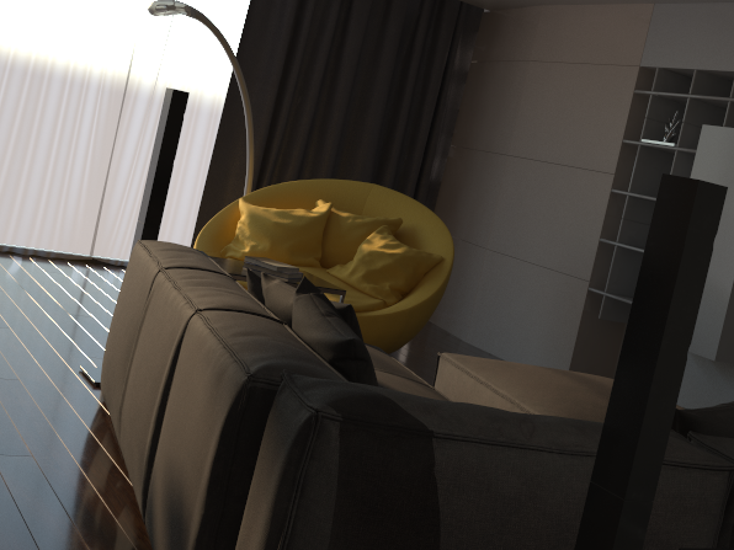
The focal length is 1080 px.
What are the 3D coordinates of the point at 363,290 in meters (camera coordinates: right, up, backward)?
(-0.02, -0.09, -6.01)

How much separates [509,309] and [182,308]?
182 inches

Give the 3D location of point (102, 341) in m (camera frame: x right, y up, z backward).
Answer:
(-1.29, -0.32, -5.39)

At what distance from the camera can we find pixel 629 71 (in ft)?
22.2

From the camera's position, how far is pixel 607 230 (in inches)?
269

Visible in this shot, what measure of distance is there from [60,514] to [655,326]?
1.93 meters

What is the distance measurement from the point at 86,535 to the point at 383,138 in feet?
19.0

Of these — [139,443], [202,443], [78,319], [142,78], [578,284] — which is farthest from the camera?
[142,78]

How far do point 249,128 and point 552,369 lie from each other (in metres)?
2.97

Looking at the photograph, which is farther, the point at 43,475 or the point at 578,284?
the point at 578,284

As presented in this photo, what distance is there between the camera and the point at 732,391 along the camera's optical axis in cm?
624

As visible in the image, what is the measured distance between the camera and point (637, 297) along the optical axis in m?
1.96

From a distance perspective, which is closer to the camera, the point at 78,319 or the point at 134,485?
the point at 134,485

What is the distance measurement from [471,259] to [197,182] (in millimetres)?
2087

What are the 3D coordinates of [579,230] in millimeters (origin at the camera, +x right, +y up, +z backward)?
(1380, 288, -6980)

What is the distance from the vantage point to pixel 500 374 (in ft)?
14.9

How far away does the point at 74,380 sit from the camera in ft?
15.0

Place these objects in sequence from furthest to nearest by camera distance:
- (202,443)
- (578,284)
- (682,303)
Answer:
(578,284) > (202,443) > (682,303)

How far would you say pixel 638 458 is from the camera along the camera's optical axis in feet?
6.30

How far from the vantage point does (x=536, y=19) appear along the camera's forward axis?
768 cm

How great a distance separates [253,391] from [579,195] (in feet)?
16.3

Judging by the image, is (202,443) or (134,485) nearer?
(202,443)

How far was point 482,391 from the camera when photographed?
4454 mm
